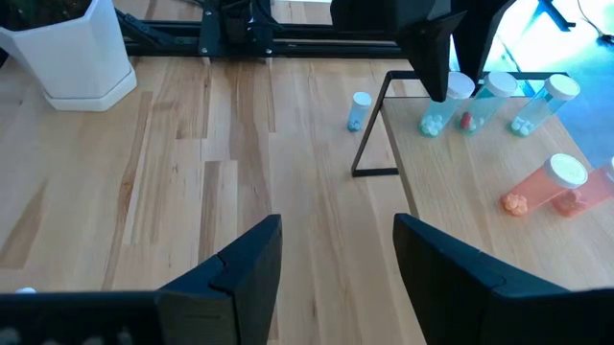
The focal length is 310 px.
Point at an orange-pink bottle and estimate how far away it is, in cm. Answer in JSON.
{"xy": [561, 175], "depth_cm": 21.5}
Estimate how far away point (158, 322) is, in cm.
3.6
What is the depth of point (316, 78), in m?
0.546
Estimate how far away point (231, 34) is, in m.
0.511
